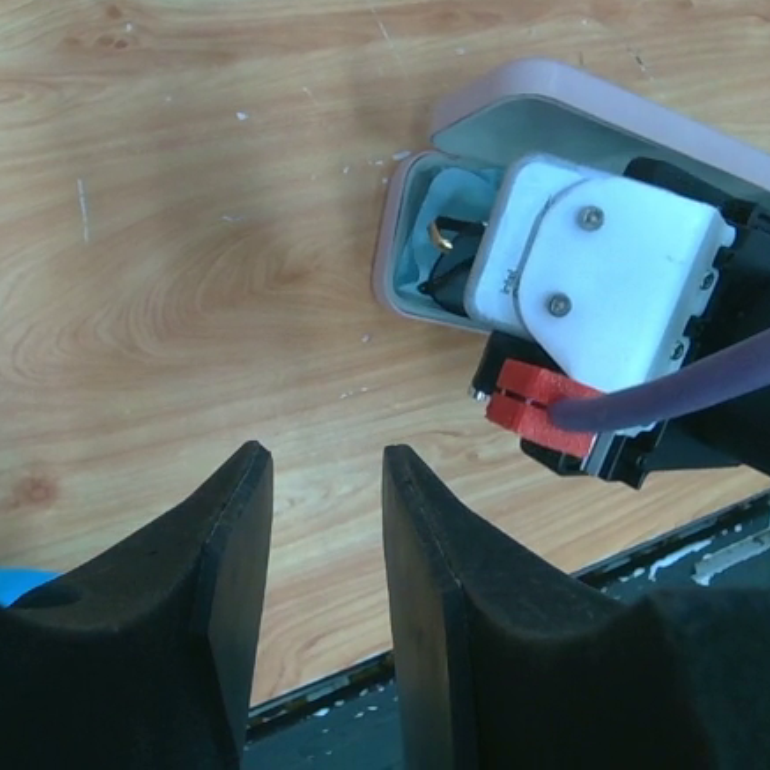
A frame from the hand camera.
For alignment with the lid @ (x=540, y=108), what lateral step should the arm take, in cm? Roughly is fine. 7cm to the right, approximately.
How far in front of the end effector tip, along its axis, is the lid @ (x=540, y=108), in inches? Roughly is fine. The lid @ (x=540, y=108) is 6in ahead.
